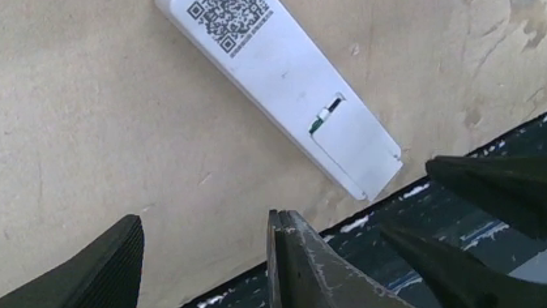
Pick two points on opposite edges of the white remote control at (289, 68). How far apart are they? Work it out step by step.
Physical size ≈ 3.6 cm
Endpoints: (255, 102), (315, 44)
Size in the image = √((315 − 255)² + (102 − 44)²) = 83 px
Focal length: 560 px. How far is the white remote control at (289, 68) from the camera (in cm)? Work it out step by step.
Depth = focal length × physical size / size in the image = 560 × 3.6 / 83 = 24.3 cm
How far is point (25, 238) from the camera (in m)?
0.234
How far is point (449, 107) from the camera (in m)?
0.327
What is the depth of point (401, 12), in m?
0.285
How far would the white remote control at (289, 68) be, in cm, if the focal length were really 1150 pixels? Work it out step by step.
Depth = focal length × physical size / size in the image = 1150 × 3.6 / 83 = 49.9 cm
